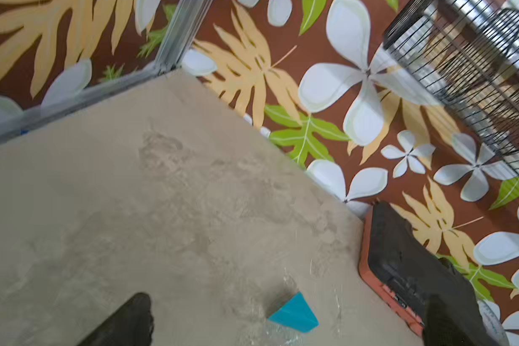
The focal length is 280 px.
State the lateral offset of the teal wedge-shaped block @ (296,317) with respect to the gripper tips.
Right 1.2 cm
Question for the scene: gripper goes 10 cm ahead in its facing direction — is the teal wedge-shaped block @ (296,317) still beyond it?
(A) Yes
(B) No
A
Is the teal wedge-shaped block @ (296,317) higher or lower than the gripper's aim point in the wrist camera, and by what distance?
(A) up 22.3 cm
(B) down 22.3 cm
B
